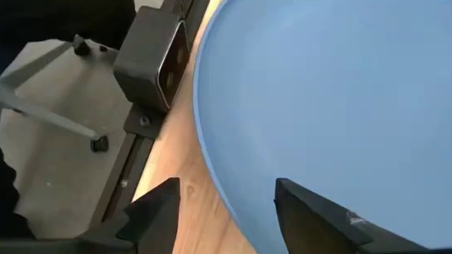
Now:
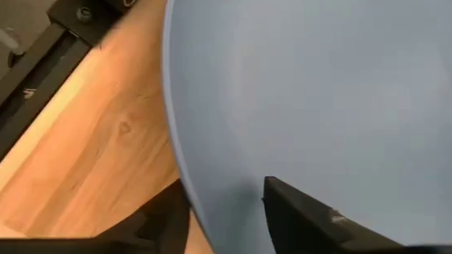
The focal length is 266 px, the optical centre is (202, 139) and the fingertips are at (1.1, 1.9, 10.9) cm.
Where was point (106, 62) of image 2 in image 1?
[165, 148]
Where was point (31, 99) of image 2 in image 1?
[127, 186]
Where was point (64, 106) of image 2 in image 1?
[147, 185]
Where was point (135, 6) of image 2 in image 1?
[174, 106]
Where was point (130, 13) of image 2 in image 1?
[172, 112]
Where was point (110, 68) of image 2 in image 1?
[169, 151]
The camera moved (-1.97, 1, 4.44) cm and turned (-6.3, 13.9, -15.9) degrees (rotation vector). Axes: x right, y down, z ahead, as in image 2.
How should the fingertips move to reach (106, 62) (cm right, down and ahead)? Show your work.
Match in image 1: (165, 148)
Lens distortion: small
With the camera's turn undone = (165, 148) rotated by (6.3, -13.9, 15.9) degrees = (99, 98)
Parallax in y = 98 - 62 = 36 px
Pixels from centre = 98 - 139 = -41 px
Depth = (focal length * move down - pixels from centre * move ahead) / parallax = (266 * 1 - (-41) * 4.44) / 36 = (266 - (-182.04)) / 36 = 448.04 / 36 = 12.4 cm
Right of the camera = (x - centre x) * depth / focal length = (106 - 202) * 12.4 / 266 = -4.5 cm
Down from the camera = (y - centre y) * depth / focal length = (62 - 139) * 12.4 / 266 = -3.6 cm
Offset = (right, down, depth) - fingertips = (-4.5, -3.6, 12.4) - (1.1, 1.9, 10.9) = (-5.6, -5.5, 1.5) cm
If I closed now, would that point be between the fingertips? no
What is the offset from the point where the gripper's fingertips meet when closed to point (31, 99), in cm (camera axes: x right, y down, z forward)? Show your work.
Match in image 1: (127, 186)
Lens distortion: small
With the camera's turn undone = (127, 186) rotated by (6.3, -13.9, 15.9) degrees = (45, 126)
Parallax in y = 126 - 99 = 27 px
Pixels from centre = 126 - 139 = -13 px
Depth = (focal length * move down - pixels from centre * move ahead) / parallax = (266 * 1 - (-13) * 4.44) / 27 = (266 - (-57.72)) / 27 = 323.72 / 27 = 12.0 cm
Right of the camera = (x - centre x) * depth / focal length = (31 - 202) * 12.0 / 266 = -7.7 cm
Down from the camera = (y - centre y) * depth / focal length = (99 - 139) * 12.0 / 266 = -1.8 cm
Offset = (right, down, depth) - fingertips = (-7.7, -1.8, 12.0) - (1.1, 1.9, 10.9) = (-8.8, -3.7, 1.1) cm
If I closed now, would that point be between the fingertips? no
